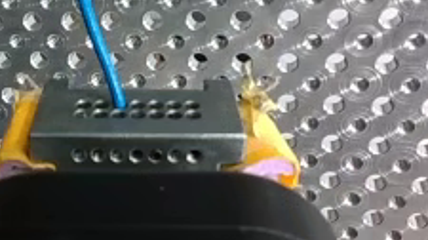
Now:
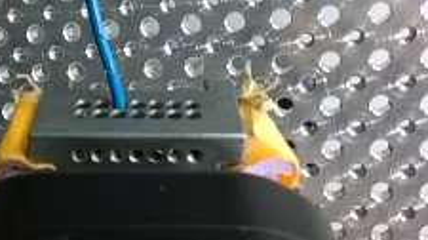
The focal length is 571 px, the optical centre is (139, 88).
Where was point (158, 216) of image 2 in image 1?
on the gripper
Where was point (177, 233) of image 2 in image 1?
on the gripper
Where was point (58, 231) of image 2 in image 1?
on the gripper
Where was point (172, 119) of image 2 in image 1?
on the gripper
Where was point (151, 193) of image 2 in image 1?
on the gripper
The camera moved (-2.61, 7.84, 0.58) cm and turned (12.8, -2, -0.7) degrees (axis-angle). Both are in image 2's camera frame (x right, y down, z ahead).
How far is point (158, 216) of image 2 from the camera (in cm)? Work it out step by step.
Same point in image 1: it moves with the camera, so can't triangulate
Depth by eye ≈ 8.0 cm
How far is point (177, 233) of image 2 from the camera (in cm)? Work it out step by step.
Same point in image 1: it moves with the camera, so can't triangulate
Depth by eye ≈ 7.7 cm
